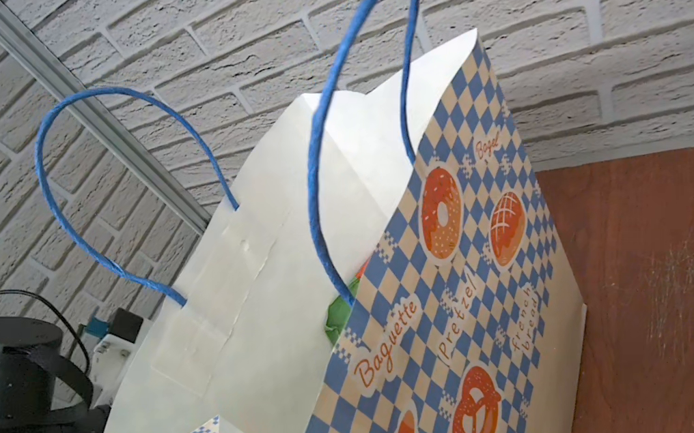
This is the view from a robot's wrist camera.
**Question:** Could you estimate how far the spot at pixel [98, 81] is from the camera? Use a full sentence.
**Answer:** The spot at pixel [98, 81] appears at a camera distance of 0.832 meters.

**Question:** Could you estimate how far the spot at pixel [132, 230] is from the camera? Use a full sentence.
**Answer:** The spot at pixel [132, 230] appears at a camera distance of 0.897 meters.

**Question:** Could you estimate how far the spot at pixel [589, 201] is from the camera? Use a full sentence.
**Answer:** The spot at pixel [589, 201] appears at a camera distance of 0.495 meters.

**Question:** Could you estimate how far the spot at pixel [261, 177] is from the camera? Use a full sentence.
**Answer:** The spot at pixel [261, 177] appears at a camera distance of 0.342 meters.

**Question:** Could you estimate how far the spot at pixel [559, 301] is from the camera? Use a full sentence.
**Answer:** The spot at pixel [559, 301] appears at a camera distance of 0.349 meters.

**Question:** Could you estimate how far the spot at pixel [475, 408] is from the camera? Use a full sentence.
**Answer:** The spot at pixel [475, 408] appears at a camera distance of 0.241 meters.

